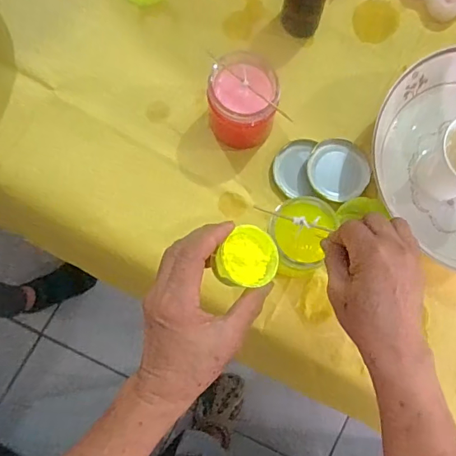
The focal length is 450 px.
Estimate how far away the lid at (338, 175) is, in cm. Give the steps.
Endpoints: (338, 139), (338, 204)
Real size ~ 7.1 cm
Size in pixels = 204 - 139 = 65 px
Distance from the camera = focal length * real size / size in pixels = 450 * 7.1 / 65 = 49.2 cm
